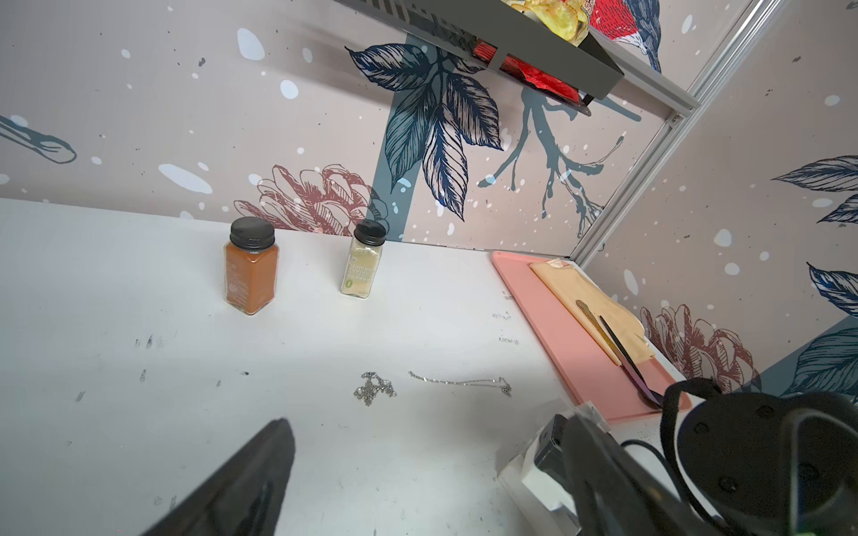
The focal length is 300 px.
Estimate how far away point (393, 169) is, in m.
0.56
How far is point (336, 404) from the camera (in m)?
0.33
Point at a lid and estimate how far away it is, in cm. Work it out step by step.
Position in the image: (251, 231)
Edges: (252, 216), (252, 250)
Size in the image = 250 - 216 = 34 px
Actual size: about 3.9 cm
Depth = focal length * actual size / size in the image = 300 * 3.9 / 34 = 34.4 cm
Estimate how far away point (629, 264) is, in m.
0.80
